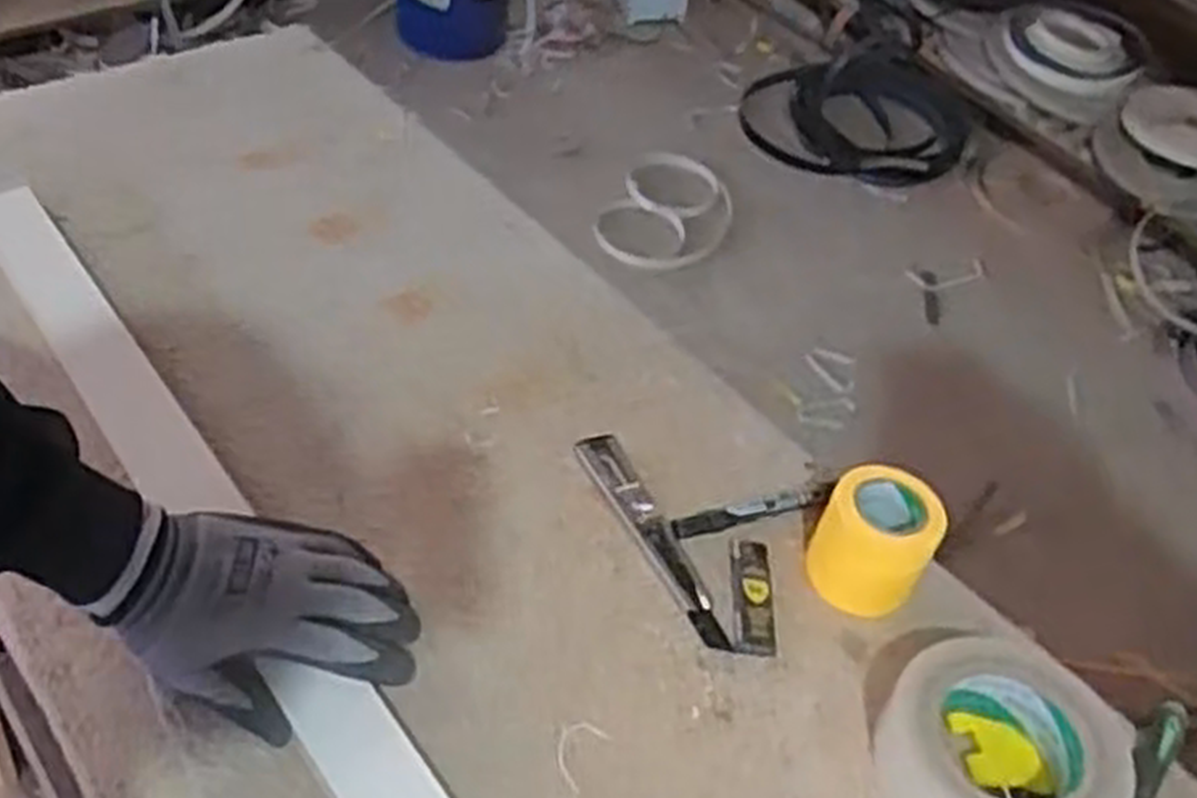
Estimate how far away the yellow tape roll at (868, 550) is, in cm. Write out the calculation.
Edge pixels: (911, 473), (837, 610)
Physical size ≈ 9.7 cm
Size in pixels = √((911 - 837)² + (610 - 473)²) = 156 px
Focal length ≈ 1180 px
Distance from the camera = focal length · physical size / size in pixels = 1180 · 9.7 / 156 = 73.4 cm
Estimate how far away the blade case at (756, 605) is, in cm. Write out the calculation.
Edge pixels: (749, 540), (756, 656)
Physical size ≈ 7.3 cm
Size in pixels = √((756 - 749)² + (656 - 540)²) = 116 px
Distance from the camera = focal length · physical size / size in pixels = 1180 · 7.3 / 116 = 74.3 cm
